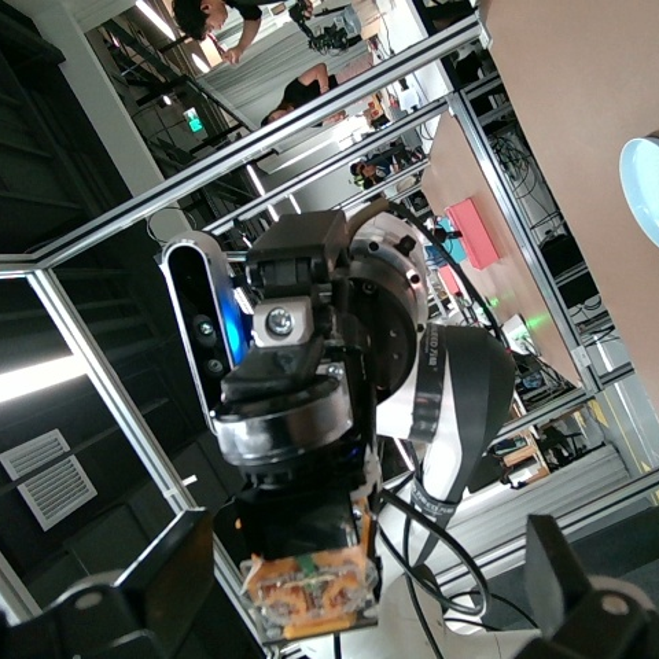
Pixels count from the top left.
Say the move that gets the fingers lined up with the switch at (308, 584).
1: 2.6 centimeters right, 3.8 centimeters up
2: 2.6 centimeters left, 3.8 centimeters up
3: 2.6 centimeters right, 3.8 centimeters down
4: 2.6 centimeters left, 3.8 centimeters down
4

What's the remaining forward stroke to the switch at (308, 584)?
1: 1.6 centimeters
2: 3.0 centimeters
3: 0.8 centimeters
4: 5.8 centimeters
2

